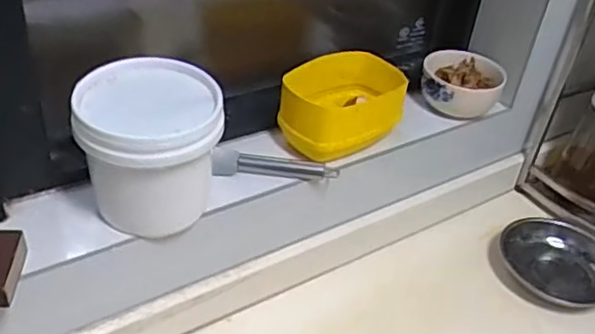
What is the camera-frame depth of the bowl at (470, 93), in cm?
79.5
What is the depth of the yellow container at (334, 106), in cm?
69.6
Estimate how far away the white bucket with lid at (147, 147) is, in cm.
57.5
